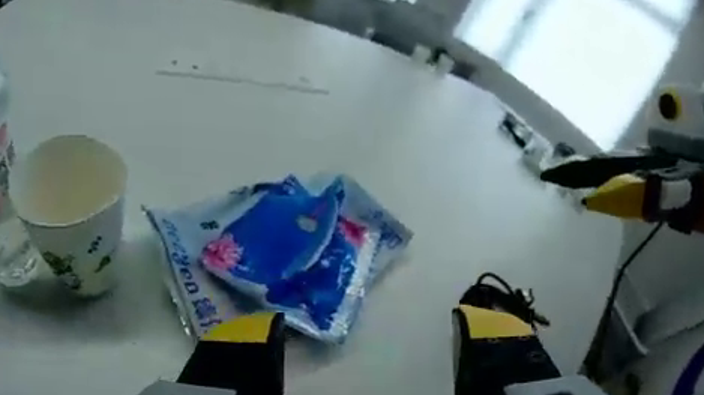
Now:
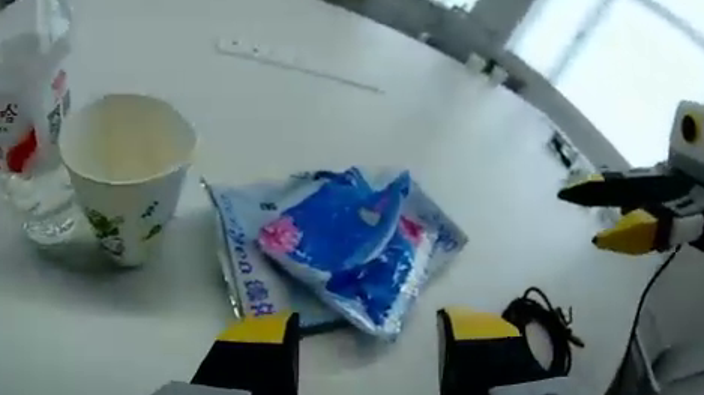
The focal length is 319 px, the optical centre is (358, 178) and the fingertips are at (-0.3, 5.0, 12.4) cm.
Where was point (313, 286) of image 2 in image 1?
[256, 299]
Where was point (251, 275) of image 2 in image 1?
[198, 294]
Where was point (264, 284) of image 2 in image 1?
[212, 301]
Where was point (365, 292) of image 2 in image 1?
[309, 298]
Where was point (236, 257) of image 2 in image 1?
[182, 279]
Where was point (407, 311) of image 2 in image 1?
[354, 313]
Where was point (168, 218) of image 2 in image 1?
[115, 248]
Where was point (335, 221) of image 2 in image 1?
[274, 232]
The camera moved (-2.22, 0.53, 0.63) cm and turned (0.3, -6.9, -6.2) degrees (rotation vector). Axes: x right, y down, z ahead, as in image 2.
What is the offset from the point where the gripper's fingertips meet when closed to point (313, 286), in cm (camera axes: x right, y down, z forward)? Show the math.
Same point in image 1: (256, 299)
Lens distortion: too large to triangulate
Estimated depth ≈ 17.3 cm
Right of the camera ≈ -2.5 cm
Down from the camera ≈ 6.2 cm
Offset = (right, down, depth) − fingertips = (-2.5, 6.2, 17.3) − (-0.3, 5.0, 12.4) = (-2.2, 1.2, 4.9) cm
Between the fingers? no
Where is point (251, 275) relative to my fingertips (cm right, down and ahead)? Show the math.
Same point in image 1: (198, 294)
Lens distortion: too large to triangulate
Estimated depth ≈ 17.4 cm
Right of the camera ≈ -6.3 cm
Down from the camera ≈ 5.7 cm
Offset = (right, down, depth) − fingertips = (-6.3, 5.7, 17.4) − (-0.3, 5.0, 12.4) = (-6.0, 0.7, 5.0) cm
Between the fingers? no
